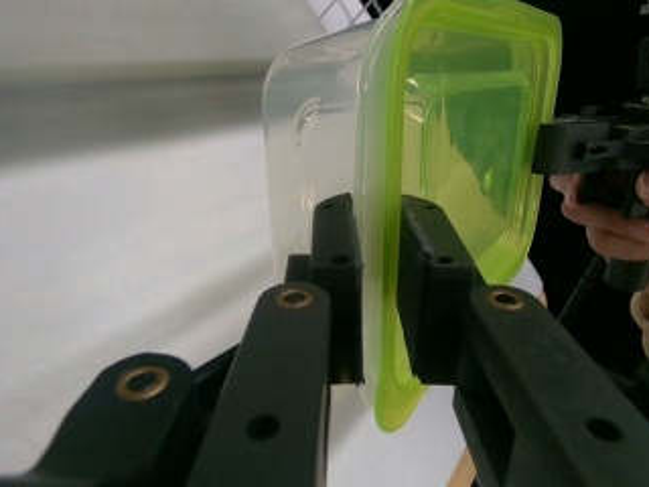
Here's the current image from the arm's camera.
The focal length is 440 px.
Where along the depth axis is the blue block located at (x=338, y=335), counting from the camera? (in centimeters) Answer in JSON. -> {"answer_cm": null}
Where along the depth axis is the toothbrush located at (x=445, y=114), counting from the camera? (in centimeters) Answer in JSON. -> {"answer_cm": null}
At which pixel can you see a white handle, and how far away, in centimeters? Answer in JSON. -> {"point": null, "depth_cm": null}
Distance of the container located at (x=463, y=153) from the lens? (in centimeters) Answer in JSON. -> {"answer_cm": 18.5}
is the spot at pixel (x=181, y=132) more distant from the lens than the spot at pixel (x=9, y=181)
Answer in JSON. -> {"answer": true}
